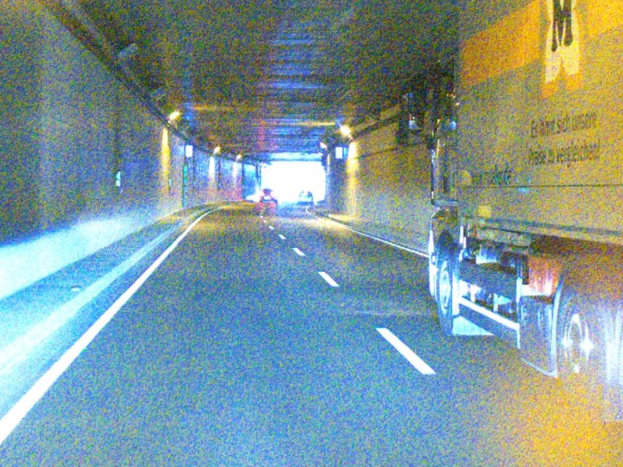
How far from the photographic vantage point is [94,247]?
23.4 m

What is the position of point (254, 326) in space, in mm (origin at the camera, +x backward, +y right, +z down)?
(-13449, -633, 972)

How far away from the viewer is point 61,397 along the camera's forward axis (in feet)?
28.4

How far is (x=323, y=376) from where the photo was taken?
998 centimetres

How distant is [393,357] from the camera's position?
11.2 m

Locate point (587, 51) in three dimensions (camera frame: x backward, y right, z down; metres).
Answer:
(-8.16, 1.83, -1.16)

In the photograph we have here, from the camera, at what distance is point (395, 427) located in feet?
25.9

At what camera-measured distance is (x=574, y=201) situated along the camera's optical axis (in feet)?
27.3

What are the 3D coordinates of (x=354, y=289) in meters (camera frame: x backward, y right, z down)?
(-18.61, 0.64, 0.81)

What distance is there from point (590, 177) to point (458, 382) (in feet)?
7.74

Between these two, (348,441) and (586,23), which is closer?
(348,441)

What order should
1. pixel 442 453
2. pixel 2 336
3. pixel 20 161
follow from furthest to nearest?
pixel 20 161 → pixel 2 336 → pixel 442 453

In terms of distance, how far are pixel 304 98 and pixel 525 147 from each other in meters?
35.2

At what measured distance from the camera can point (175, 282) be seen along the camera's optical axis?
63.0ft

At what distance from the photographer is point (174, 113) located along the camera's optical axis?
50645 millimetres

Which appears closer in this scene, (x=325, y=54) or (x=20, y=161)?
(x=20, y=161)

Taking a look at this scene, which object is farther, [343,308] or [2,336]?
[343,308]

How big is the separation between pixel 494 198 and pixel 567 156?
2.36 metres

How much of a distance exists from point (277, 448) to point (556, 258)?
128 inches

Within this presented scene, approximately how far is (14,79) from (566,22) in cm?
780

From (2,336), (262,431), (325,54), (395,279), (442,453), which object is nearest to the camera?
(442,453)

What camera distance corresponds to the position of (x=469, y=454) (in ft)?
23.6

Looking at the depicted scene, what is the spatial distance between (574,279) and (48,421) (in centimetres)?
385
